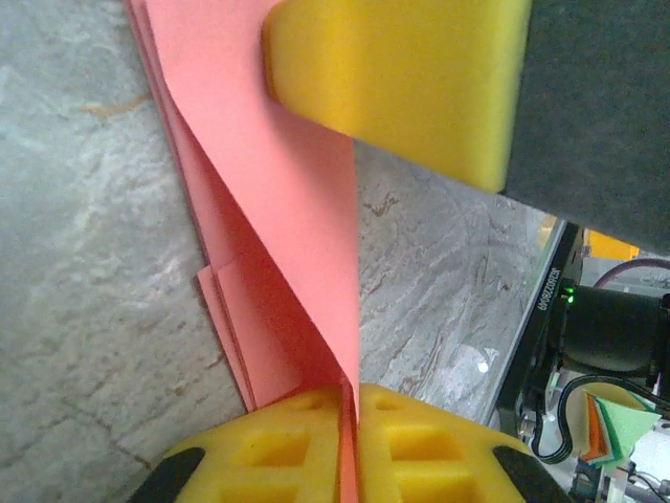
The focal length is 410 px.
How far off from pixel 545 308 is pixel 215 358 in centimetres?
26.2

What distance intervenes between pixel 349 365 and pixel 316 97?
0.210 feet

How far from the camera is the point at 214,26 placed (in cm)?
6.2

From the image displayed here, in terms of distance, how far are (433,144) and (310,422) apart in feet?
0.17

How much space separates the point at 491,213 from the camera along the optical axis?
18.2cm

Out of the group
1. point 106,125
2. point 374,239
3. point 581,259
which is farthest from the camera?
point 581,259

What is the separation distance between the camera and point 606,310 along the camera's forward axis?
26.7cm

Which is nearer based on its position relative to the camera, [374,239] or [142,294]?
[142,294]

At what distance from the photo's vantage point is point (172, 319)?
0.07 meters

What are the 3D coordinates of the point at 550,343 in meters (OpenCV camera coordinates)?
(0.143, 0.062, 0.278)

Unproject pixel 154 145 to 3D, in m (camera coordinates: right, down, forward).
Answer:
(-0.027, -0.016, 0.060)

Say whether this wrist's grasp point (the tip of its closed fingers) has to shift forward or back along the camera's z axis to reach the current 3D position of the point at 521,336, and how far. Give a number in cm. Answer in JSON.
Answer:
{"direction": "forward", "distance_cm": 16.9}

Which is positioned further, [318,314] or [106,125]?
[318,314]

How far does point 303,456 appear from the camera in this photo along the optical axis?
7.1cm

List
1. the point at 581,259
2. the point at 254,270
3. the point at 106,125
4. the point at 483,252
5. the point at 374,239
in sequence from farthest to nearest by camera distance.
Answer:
the point at 581,259
the point at 483,252
the point at 374,239
the point at 254,270
the point at 106,125

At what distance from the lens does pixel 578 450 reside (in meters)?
0.63

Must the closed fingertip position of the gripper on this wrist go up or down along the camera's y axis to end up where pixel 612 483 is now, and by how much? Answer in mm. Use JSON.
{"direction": "down", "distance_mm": 1286}

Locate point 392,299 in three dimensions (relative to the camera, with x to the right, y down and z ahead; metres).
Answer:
(0.015, 0.014, 0.122)

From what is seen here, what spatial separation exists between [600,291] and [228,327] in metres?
0.29

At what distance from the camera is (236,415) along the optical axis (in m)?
0.08

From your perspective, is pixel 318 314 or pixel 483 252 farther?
pixel 483 252

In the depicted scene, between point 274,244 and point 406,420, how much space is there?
0.131 feet

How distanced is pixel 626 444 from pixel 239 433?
2.396 ft

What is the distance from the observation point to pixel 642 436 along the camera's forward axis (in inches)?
23.22

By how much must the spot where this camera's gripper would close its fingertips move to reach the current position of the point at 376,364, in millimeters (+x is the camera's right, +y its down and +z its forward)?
(9, -3, 26)

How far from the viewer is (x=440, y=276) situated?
14.7 cm

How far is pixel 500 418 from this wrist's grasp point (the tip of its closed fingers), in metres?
0.19
